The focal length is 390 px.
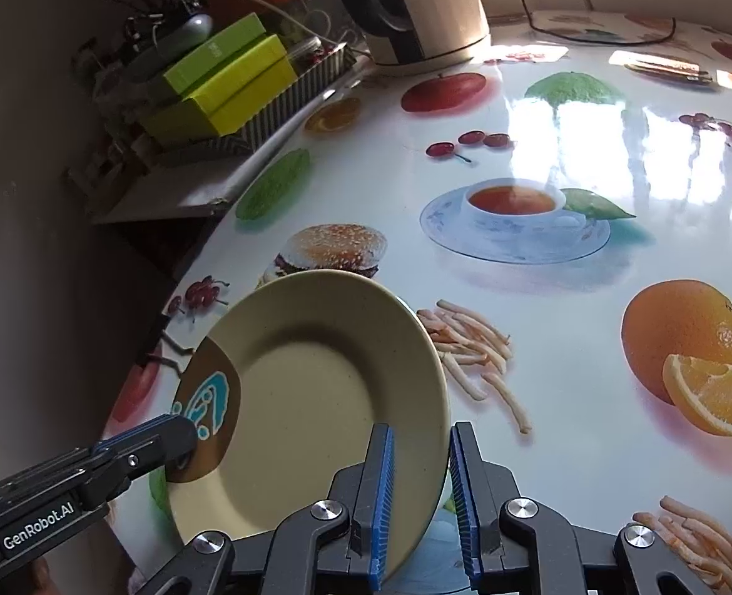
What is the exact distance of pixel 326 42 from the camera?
19.36 inches

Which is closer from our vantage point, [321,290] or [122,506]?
[321,290]

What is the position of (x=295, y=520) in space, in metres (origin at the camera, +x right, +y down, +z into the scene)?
(-0.016, 0.047, 0.071)

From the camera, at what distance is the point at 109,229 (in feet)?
2.797

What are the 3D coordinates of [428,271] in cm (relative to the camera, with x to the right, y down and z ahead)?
(3.3, -1.4, 20.4)

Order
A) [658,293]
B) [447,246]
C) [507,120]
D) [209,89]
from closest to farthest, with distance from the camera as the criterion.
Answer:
[658,293] → [447,246] → [507,120] → [209,89]

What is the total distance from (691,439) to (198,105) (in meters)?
0.521

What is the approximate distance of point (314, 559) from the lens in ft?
0.197

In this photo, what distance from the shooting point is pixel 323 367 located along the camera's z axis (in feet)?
0.519

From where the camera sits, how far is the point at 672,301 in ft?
0.438

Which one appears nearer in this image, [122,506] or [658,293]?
[658,293]

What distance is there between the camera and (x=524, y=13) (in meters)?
0.415

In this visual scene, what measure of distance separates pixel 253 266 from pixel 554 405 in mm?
225

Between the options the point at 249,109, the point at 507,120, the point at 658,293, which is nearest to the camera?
the point at 658,293

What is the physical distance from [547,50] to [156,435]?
45.8 centimetres

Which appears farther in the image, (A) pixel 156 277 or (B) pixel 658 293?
(A) pixel 156 277

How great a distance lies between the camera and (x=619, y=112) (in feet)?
0.712

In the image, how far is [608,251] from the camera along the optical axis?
163 mm

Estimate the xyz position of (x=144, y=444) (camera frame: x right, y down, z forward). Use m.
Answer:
(-0.101, 0.061, 0.142)

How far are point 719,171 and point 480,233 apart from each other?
6.63 inches

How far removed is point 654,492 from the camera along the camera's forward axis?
0.098 meters

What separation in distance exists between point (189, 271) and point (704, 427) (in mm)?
379

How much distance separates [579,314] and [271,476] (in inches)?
6.00
